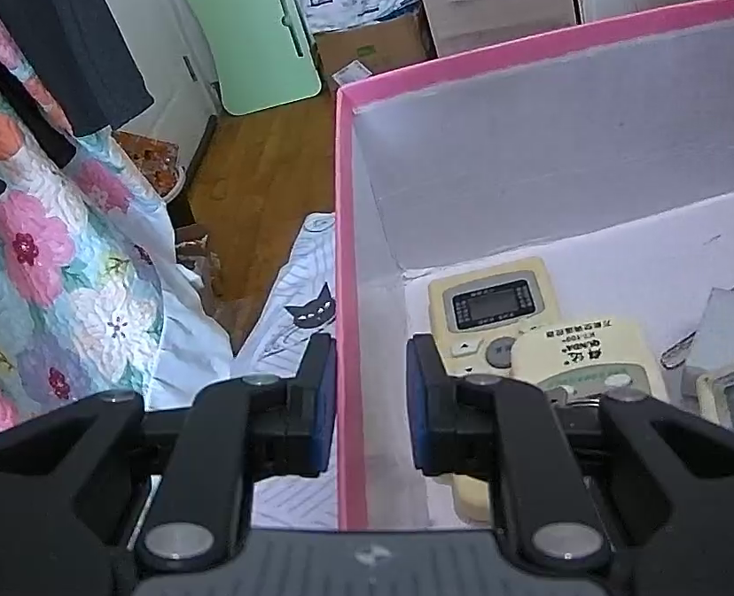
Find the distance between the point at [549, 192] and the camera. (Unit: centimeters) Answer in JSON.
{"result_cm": 31.5}

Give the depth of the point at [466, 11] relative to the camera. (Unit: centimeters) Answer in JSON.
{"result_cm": 185.8}

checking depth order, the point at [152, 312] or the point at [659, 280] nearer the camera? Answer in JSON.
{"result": "point at [659, 280]"}

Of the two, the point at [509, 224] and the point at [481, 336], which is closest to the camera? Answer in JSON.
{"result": "point at [481, 336]"}

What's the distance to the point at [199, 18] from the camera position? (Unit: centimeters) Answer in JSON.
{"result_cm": 221.8}

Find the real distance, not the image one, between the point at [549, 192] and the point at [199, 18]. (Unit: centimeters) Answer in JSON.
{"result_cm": 224.6}

